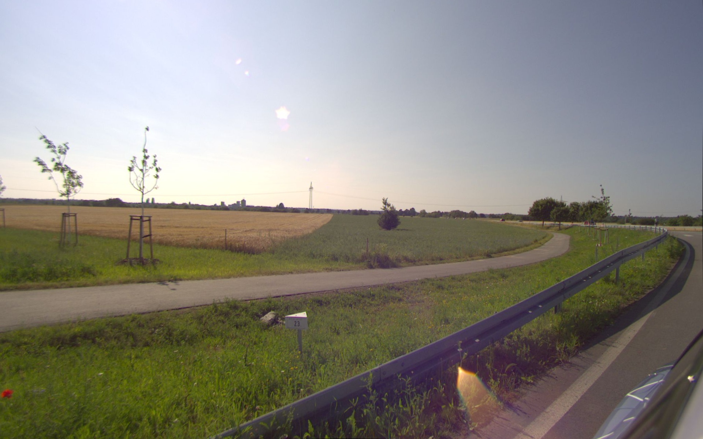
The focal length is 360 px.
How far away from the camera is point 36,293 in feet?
26.0

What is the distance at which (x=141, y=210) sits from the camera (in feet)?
44.9

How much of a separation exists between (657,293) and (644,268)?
2434mm

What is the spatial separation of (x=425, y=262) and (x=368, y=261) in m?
4.61

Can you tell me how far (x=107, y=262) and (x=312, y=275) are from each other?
295 inches

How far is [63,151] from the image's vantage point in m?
19.6

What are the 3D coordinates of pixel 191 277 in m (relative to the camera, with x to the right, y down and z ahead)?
(-4.59, 1.75, 10.72)

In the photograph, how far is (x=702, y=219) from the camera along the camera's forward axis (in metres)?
64.5

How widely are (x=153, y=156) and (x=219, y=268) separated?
494 centimetres

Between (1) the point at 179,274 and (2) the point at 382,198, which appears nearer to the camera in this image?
(1) the point at 179,274

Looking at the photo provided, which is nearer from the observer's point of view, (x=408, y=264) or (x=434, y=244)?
(x=408, y=264)

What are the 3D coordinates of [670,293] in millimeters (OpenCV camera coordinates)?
(6301, 1472, 7068)

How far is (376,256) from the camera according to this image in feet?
54.5

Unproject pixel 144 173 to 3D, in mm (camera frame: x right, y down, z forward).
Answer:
(-7770, -1549, 13962)

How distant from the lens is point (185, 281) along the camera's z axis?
9993mm

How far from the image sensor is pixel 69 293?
26.1 feet

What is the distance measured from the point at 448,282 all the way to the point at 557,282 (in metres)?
4.58

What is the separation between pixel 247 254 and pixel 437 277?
31.3 ft

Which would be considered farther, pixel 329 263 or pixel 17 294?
pixel 329 263

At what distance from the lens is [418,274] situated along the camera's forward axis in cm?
1407

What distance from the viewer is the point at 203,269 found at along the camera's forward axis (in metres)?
12.4

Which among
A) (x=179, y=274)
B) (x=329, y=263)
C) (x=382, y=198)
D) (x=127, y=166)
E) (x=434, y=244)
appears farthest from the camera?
(x=382, y=198)

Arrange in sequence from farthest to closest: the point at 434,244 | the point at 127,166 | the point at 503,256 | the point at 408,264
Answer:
the point at 434,244, the point at 503,256, the point at 408,264, the point at 127,166
